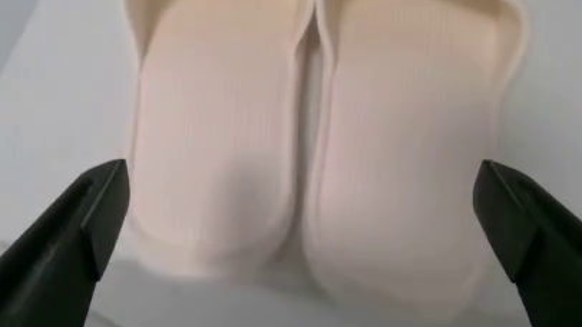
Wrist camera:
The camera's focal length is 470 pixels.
farther one between the spot at [175, 13] and the spot at [478, 132]: The spot at [175, 13]
viewer distance to the spot at [562, 55]: 10.1 in
the spot at [459, 3] depth value: 11.0 in
distance from camera to the spot at [148, 69]: 10.0 in
the spot at [562, 55] to the spot at [148, 69] straight line: 8.7 in
